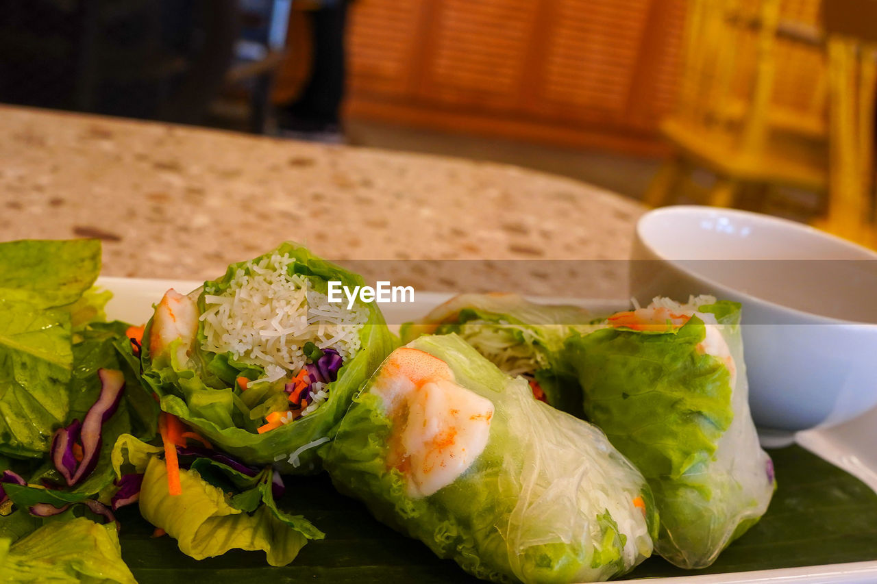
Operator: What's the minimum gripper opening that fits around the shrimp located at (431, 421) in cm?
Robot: Just about 3.1 cm.
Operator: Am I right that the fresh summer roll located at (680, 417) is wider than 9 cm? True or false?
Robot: False
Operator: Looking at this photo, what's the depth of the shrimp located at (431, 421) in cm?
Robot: Around 35.3 cm.
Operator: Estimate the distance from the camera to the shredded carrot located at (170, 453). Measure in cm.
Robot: Somewhere near 36.5 cm.
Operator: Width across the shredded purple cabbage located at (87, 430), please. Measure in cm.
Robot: About 1.0 cm, judging by the image.
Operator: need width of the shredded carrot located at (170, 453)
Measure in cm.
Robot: I'd estimate 0.3 cm.
